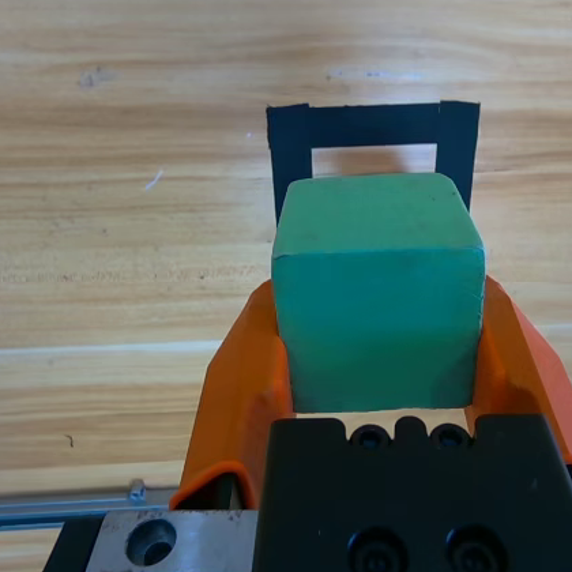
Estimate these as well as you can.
How wide do my fingers need to spread to hold the green cube? 1.7 inches
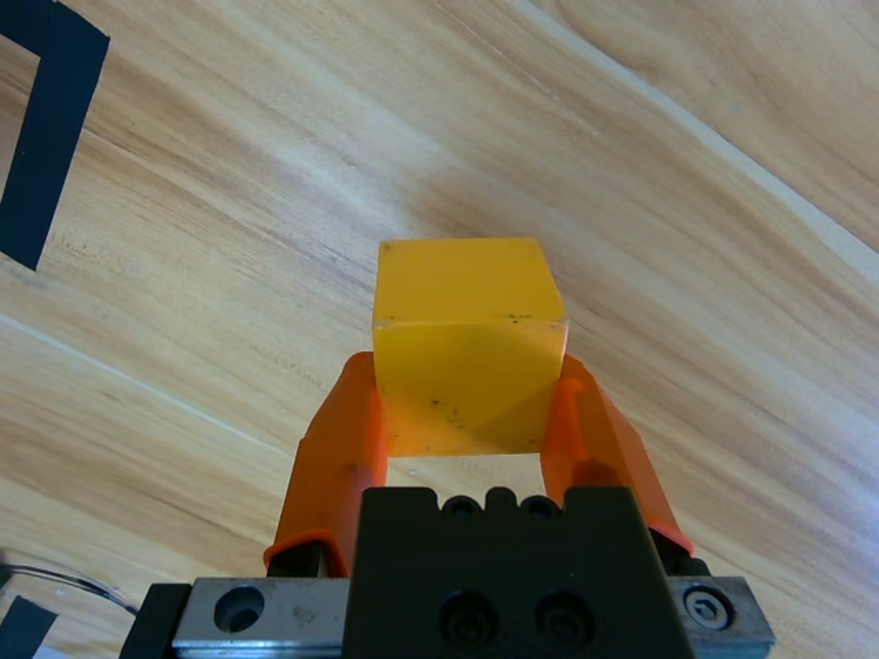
How wide do my fingers need to spread to hold the yellow cube? 1.7 inches
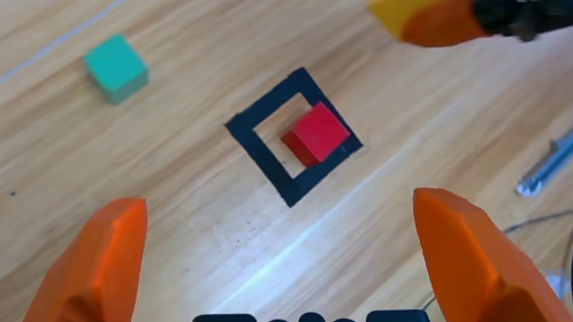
How wide do my fingers need to spread to hold the red cube located at (319, 133)? 2.0 inches
